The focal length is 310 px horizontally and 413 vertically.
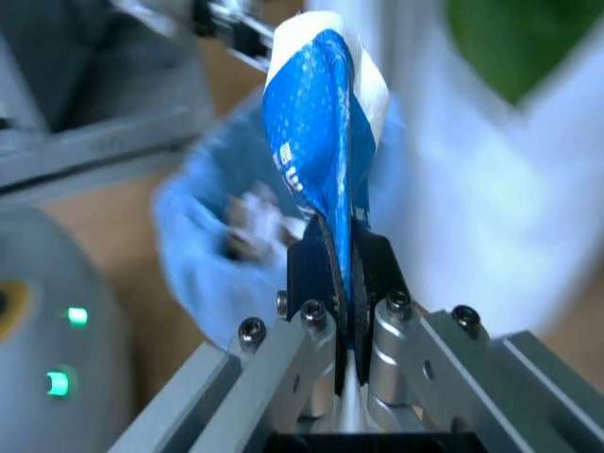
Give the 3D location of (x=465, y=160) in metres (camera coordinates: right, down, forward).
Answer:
(0.224, -0.070, 0.417)

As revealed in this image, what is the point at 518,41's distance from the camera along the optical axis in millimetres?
261

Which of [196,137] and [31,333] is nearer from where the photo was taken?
[31,333]

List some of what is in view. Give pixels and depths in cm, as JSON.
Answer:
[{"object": "wrapper", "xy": [324, 141], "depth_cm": 12.6}]

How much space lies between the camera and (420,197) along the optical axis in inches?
19.22

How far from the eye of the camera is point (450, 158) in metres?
0.43

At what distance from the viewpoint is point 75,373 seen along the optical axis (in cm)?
33.9

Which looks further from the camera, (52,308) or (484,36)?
(52,308)

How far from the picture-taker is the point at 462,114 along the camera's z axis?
39.4 centimetres

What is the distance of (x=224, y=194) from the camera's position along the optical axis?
0.39 meters

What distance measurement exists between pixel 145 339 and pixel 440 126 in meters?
0.56

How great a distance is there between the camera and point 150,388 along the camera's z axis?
503 mm

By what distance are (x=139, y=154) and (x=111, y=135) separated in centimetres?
8.5

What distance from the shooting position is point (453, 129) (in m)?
0.41

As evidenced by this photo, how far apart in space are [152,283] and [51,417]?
13.71 inches

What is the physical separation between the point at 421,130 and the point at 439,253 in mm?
163

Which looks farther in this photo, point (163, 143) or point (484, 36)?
point (163, 143)

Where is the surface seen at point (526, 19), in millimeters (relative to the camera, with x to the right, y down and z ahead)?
(184, -129, 249)
